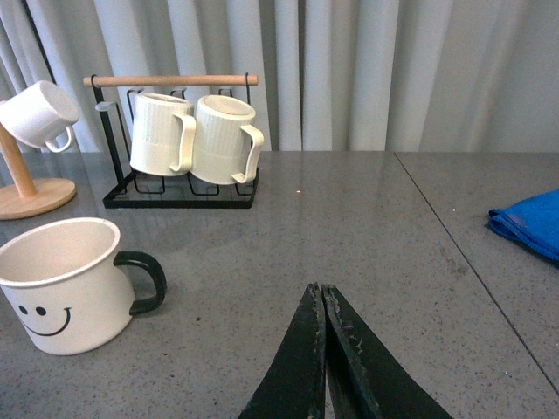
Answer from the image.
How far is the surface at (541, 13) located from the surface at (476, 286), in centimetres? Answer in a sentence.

The straight-line distance between the surface at (541, 13) and the surface at (476, 286) is 56.6 centimetres.

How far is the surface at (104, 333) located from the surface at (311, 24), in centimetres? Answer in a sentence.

The straight-line distance between the surface at (104, 333) and the surface at (311, 24) is 57.2 centimetres.

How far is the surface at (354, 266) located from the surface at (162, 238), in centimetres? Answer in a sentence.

The straight-line distance between the surface at (354, 266) and the surface at (162, 238) is 24.4 centimetres.

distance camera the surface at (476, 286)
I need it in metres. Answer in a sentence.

The surface at (476, 286) lies at roughly 0.359 metres from the camera.

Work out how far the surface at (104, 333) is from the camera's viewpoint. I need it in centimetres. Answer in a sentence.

The surface at (104, 333) lies at roughly 29.8 centimetres from the camera.

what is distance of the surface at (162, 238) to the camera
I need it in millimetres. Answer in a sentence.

In camera coordinates, the surface at (162, 238) has a depth of 450 millimetres.

